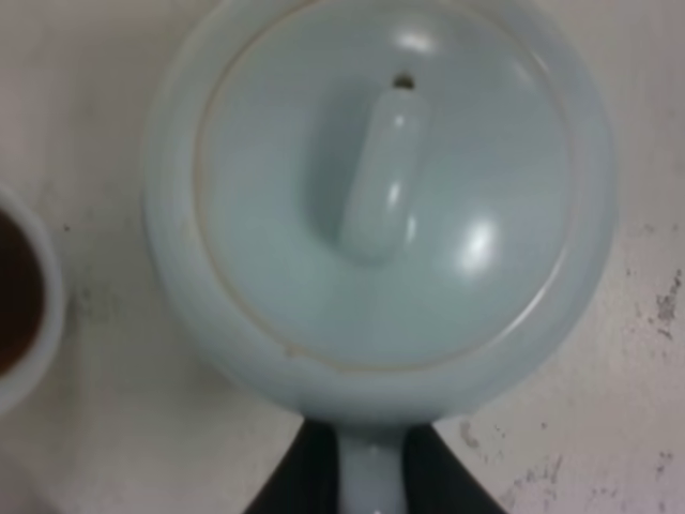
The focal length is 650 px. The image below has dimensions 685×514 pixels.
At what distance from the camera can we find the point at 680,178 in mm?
169

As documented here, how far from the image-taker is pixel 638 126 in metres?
0.167

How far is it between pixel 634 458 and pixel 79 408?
0.152 meters

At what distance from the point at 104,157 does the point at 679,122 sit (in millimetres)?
147

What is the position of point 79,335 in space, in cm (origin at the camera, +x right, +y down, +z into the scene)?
(-7.0, 2.2, 17.6)

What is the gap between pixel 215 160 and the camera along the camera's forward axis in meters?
0.099

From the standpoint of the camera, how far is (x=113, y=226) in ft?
0.562

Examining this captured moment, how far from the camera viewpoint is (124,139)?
16.8 centimetres

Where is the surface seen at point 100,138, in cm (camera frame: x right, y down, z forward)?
(-6.2, -3.0, 16.8)

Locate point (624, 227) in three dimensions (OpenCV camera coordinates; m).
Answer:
(0.074, -0.007, 0.170)

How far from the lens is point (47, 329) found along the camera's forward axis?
0.552 ft

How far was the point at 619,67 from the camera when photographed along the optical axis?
16.5cm

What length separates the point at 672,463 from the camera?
180 mm

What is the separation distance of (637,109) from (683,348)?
0.211 feet

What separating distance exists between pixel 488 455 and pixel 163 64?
0.440 feet

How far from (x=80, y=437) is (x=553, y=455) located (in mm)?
130

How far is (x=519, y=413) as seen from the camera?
17.7cm
